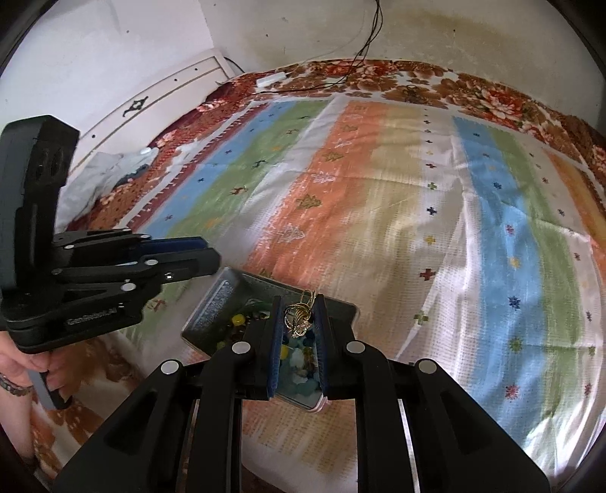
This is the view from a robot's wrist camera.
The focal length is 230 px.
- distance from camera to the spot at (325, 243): 31.1 cm
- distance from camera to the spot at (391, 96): 61.6 cm
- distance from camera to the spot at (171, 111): 82.1 cm
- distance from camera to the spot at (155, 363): 23.2 cm
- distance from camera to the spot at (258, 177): 43.0 cm
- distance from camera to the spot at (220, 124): 69.2 cm
